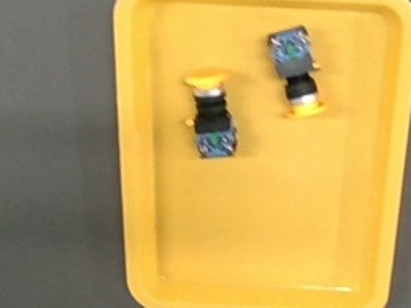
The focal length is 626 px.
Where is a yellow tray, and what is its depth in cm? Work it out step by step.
Position in the image: (266, 246)
Edge pixels: (119, 143), (404, 157)
Apparent size = sqrt((404 - 119)^2 + (157 - 143)^2) = 285 px
Real size ≈ 26.8 cm
Depth = focal length * real size / apparent size = 626 * 26.8 / 285 = 58.9 cm
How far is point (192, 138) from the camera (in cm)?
61.0
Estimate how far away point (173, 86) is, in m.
0.593
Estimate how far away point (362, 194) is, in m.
0.623
